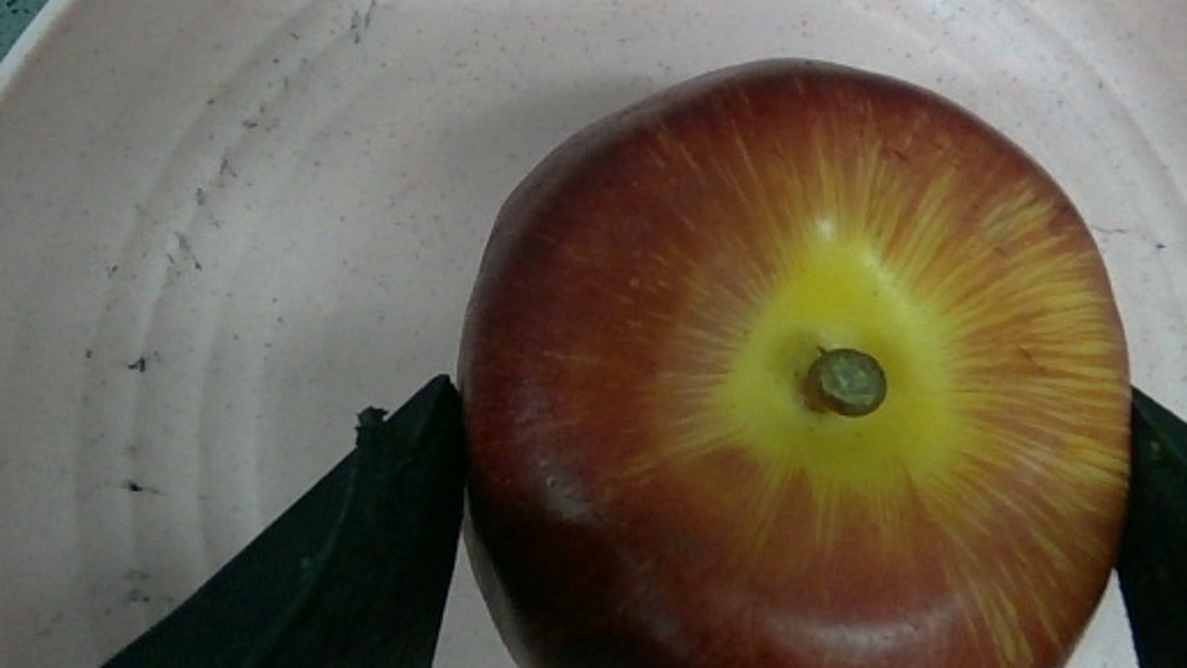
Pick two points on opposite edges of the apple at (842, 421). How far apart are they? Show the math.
Physical size ≈ 6.3 cm
Edge pixels: (467, 421), (1128, 421)
Size in the image = 1128 - 467 = 661 px
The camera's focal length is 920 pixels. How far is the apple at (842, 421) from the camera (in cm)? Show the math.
Depth = focal length * physical size / size in the image = 920 * 6.3 / 661 = 8.8 cm
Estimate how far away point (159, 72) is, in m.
0.133
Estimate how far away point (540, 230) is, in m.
0.090
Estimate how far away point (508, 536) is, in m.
0.084
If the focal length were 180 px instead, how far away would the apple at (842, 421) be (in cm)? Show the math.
Depth = focal length * physical size / size in the image = 180 * 6.3 / 661 = 1.7 cm
